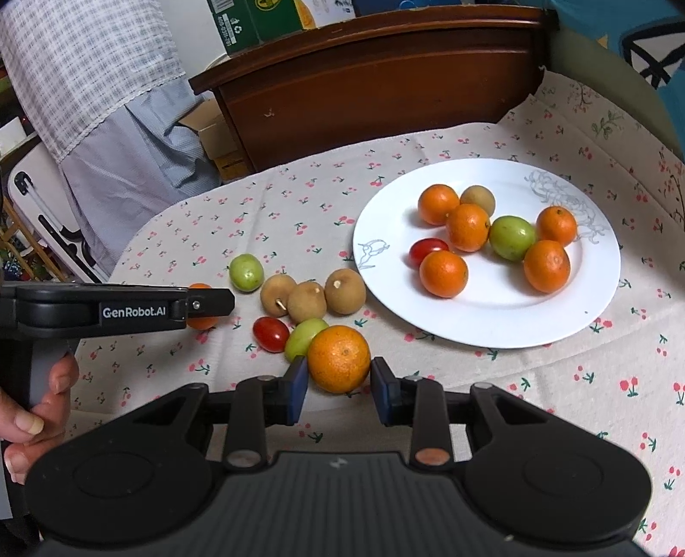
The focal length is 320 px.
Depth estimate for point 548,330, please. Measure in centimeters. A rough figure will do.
15 cm
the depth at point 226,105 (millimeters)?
396 mm
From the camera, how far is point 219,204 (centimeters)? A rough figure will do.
38 cm
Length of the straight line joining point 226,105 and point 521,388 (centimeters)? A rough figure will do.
48 cm
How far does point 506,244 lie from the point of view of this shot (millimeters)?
188 mm
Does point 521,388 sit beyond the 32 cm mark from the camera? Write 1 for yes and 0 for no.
0
